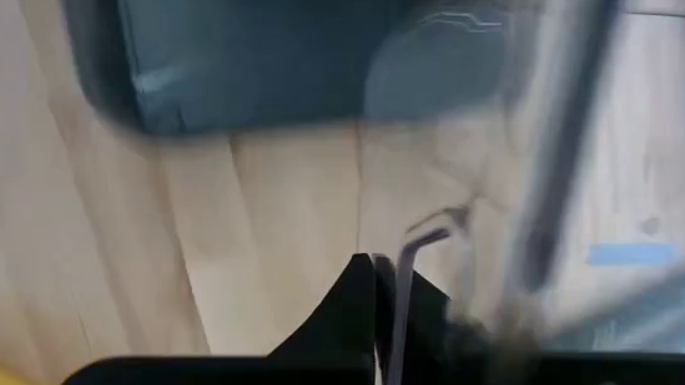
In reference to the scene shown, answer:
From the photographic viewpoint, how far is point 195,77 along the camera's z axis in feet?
0.819

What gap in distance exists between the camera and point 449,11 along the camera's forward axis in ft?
1.019

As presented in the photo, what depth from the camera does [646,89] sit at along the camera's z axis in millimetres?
405

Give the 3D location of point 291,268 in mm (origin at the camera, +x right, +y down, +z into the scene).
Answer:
(-36, 54, 284)

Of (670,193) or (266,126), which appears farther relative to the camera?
(670,193)

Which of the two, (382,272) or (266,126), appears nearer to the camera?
(382,272)

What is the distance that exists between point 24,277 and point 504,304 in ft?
1.174

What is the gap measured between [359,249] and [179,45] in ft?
0.598

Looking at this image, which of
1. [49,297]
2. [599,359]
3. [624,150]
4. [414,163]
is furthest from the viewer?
[624,150]

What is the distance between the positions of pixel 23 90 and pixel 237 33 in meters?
0.123

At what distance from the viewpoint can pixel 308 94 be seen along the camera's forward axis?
277mm

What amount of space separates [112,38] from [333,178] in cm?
15.9

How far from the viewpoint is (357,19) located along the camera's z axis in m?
0.284

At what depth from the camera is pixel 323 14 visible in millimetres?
275

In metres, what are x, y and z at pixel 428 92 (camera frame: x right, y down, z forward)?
(0.066, -0.076, 0.311)

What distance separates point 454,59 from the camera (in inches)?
12.48

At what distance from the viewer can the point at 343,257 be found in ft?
0.978

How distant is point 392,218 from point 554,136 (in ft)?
0.578

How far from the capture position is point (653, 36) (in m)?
0.399

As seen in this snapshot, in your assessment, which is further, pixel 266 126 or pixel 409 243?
pixel 409 243

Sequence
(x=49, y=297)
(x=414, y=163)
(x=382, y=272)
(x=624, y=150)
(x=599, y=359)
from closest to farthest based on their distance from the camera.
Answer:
1. (x=599, y=359)
2. (x=382, y=272)
3. (x=49, y=297)
4. (x=414, y=163)
5. (x=624, y=150)

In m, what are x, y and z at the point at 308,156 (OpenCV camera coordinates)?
(-0.023, -0.025, 0.281)

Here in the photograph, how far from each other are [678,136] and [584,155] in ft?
0.461
